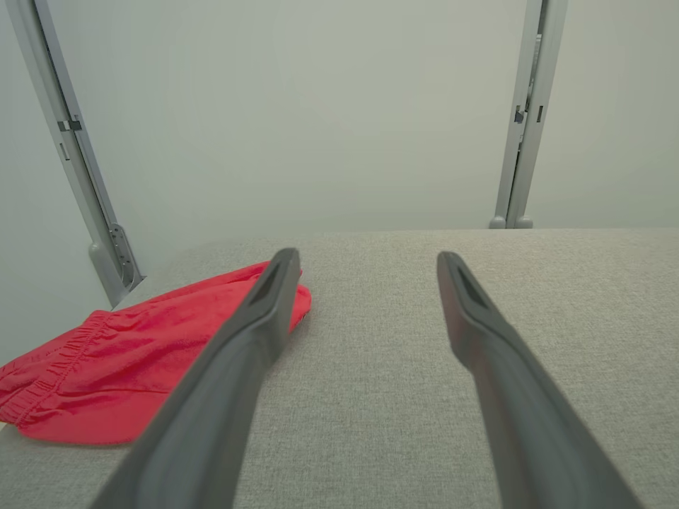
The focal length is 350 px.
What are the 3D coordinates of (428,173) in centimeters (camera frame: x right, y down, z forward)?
(20.9, -19.1, 79.9)

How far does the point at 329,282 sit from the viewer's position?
0.379 m

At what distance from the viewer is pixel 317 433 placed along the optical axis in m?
0.232

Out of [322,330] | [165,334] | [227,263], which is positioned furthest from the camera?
[227,263]

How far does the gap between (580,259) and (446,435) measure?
0.975ft

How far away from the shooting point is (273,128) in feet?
2.526

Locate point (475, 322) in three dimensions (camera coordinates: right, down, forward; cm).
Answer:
(3.1, 1.6, 7.9)

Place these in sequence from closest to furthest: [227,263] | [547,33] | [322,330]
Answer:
[322,330] < [227,263] < [547,33]

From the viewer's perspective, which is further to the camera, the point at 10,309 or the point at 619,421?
the point at 10,309

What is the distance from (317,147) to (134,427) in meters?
0.662

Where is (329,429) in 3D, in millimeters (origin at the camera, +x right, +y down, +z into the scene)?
(-7, 117, 234)

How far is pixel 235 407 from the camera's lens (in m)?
0.066

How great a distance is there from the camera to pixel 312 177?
2.689ft

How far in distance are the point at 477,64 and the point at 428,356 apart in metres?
0.661

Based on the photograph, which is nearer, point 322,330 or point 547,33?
point 322,330

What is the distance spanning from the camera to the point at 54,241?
0.680 meters

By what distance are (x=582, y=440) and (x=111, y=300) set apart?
3.165 ft

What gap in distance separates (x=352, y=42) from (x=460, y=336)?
0.748 metres

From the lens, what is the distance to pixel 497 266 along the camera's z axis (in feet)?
1.268

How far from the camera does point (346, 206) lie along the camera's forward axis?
849 mm

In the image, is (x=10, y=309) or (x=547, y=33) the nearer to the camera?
(x=10, y=309)

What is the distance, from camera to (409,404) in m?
0.244

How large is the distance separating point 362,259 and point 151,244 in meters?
0.730
